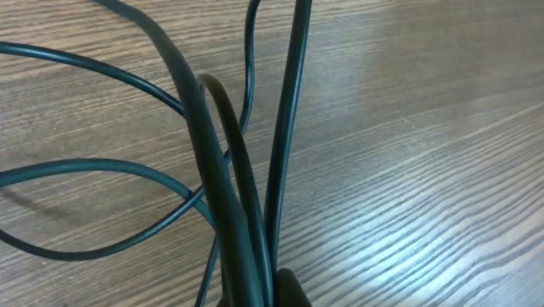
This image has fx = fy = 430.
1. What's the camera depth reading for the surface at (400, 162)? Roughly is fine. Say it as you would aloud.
Thirty-four centimetres.
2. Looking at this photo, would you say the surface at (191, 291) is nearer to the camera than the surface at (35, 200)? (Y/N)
N.
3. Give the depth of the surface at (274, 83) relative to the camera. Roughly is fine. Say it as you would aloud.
Twenty-eight centimetres.
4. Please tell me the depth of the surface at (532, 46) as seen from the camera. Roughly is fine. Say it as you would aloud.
Forty-four centimetres.
